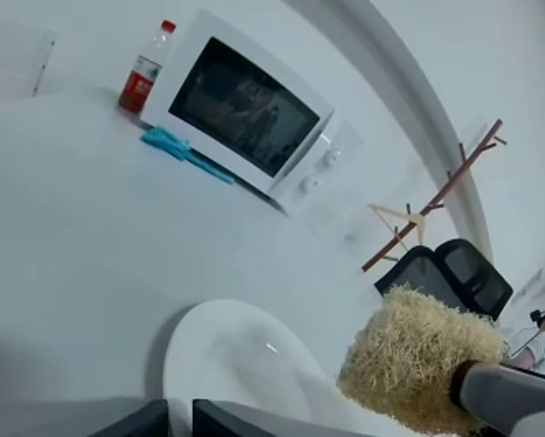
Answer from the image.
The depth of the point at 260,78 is 0.486 m.
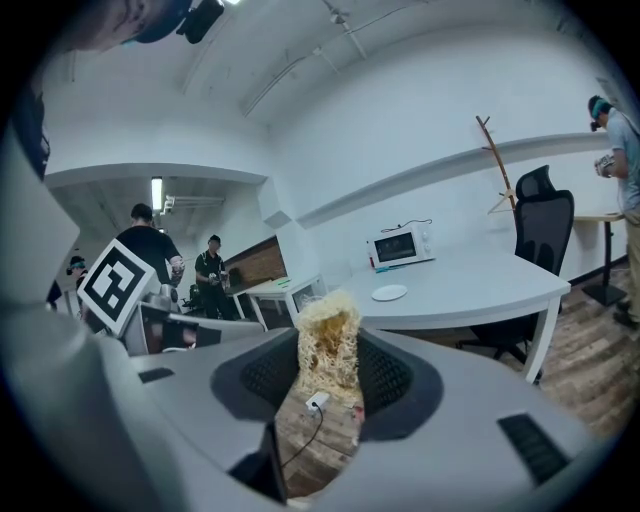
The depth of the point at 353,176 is 1.413 m.
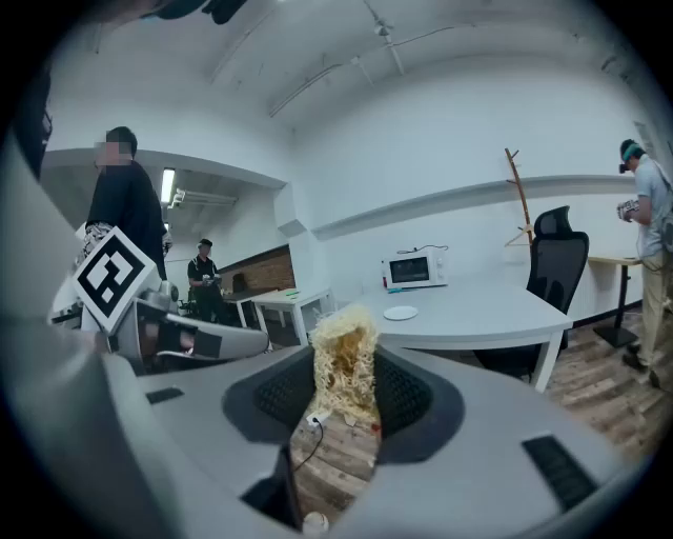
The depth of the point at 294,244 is 2.084 m.
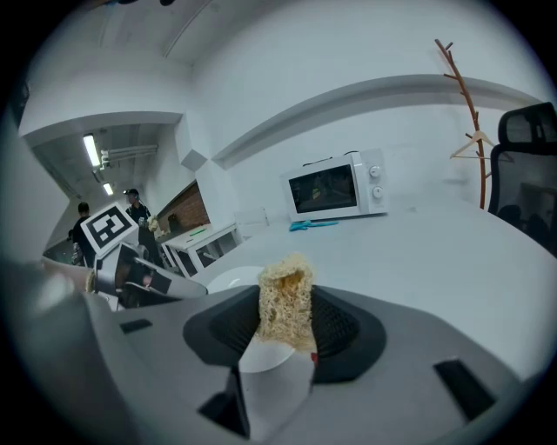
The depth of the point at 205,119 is 1.124 m.
